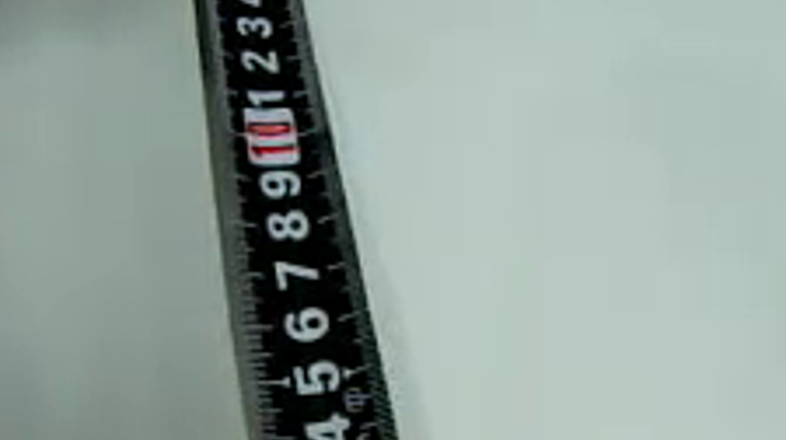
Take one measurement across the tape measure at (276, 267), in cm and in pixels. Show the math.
True span ≈ 2.2 cm
Edge pixels: (230, 278), (353, 251)
Apparent span = √((353 − 230)² + (278 − 251)²) = 126 px
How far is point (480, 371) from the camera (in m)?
0.141
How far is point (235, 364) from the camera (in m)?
0.143
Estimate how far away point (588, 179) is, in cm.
15.5
